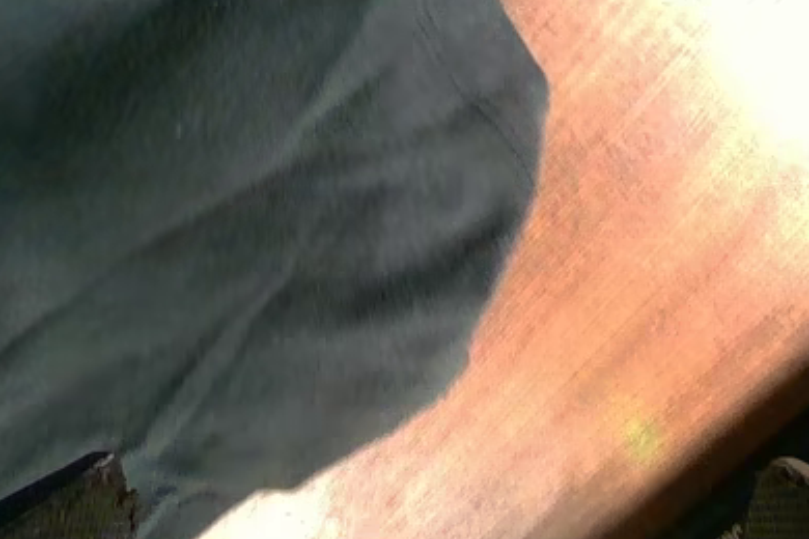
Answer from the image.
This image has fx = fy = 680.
<question>Is the grey garment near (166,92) to the gripper's left or to its right?</question>
<answer>To grasp the grey garment, the jaws have to slide left.</answer>
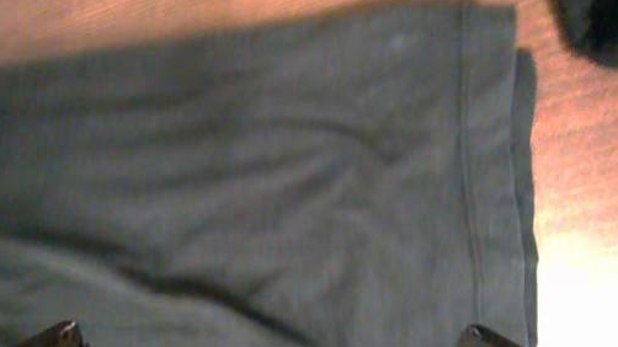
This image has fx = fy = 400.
<question>Is the grey garment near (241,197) to the gripper's left or to its right?</question>
<answer>To grasp the grey garment, the jaws have to slide left.</answer>
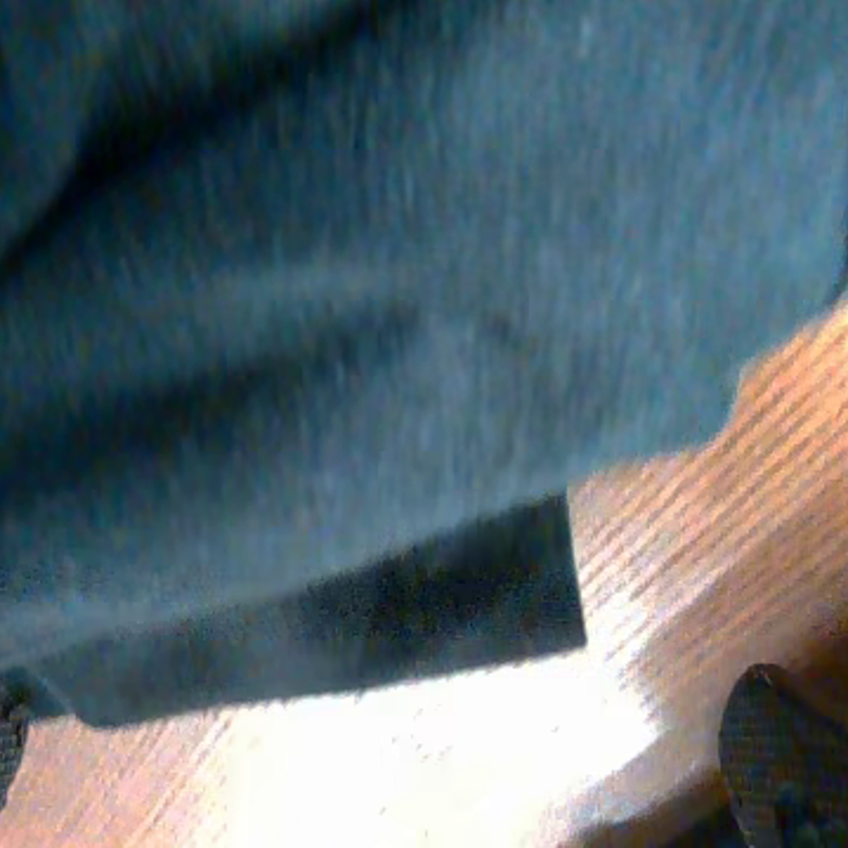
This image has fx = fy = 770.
<question>Is the grey garment near (154,296) to the gripper's left or to its right?</question>
<answer>To grasp the grey garment near (154,296), the jaws have to slide left.</answer>
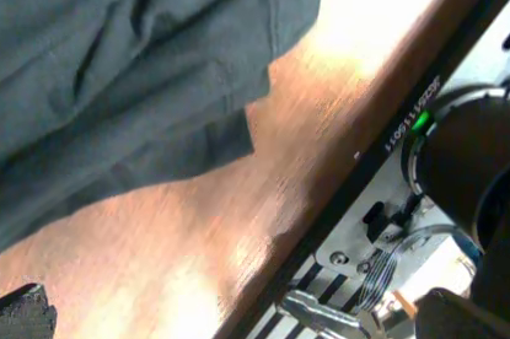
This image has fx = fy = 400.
<question>Is the grey garment near (55,62) to the gripper's left or to its right?</question>
<answer>To grasp the grey garment near (55,62), the jaws have to slide left.</answer>
